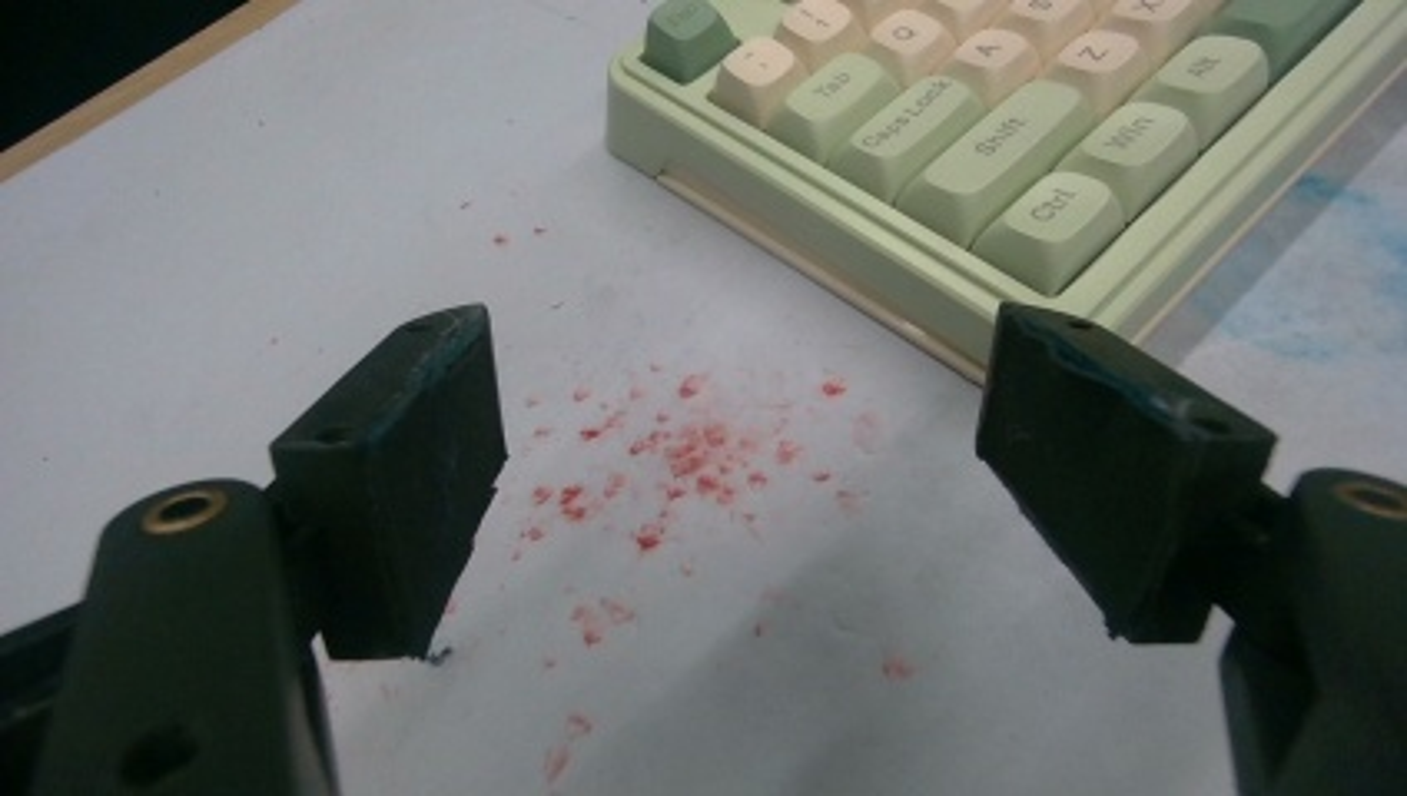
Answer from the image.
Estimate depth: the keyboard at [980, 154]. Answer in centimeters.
14.0 cm
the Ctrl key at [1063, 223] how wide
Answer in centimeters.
1.6 cm
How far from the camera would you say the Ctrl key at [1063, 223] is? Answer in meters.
0.128 m
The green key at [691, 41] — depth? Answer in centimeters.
17.4 cm
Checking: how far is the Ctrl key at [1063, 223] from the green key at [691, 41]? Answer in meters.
0.098 m
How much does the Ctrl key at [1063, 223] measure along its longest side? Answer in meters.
0.023 m
